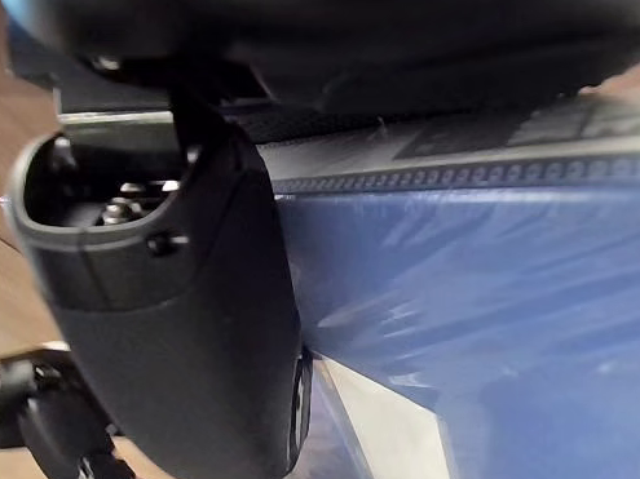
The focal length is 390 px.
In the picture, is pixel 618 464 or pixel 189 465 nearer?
pixel 618 464

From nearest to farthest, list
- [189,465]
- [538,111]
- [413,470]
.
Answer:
[538,111], [189,465], [413,470]

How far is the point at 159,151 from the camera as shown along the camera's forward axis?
0.183ft

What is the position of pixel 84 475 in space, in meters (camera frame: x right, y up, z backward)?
(-0.147, -0.148, -0.249)

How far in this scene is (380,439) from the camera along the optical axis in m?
0.129

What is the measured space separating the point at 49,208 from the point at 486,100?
0.065 meters

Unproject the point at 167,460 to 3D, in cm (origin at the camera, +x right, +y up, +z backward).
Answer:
(-3.3, -4.9, -8.7)

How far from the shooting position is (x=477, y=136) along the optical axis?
65mm

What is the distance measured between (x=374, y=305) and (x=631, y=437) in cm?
5.0

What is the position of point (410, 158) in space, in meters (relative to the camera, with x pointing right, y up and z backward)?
(0.017, 0.015, -0.071)

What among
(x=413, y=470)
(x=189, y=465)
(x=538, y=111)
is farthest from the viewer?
(x=413, y=470)

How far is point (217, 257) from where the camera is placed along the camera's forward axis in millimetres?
60

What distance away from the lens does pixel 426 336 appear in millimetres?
80

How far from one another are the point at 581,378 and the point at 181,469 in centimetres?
8.5

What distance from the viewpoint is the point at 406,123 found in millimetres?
79

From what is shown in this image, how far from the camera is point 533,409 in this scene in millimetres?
73

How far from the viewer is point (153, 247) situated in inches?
2.10

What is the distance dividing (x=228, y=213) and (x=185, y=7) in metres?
0.028

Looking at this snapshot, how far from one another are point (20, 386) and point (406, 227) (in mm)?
317

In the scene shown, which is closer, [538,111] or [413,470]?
[538,111]

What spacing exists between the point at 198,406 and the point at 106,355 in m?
0.021

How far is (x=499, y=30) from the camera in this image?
0.045m
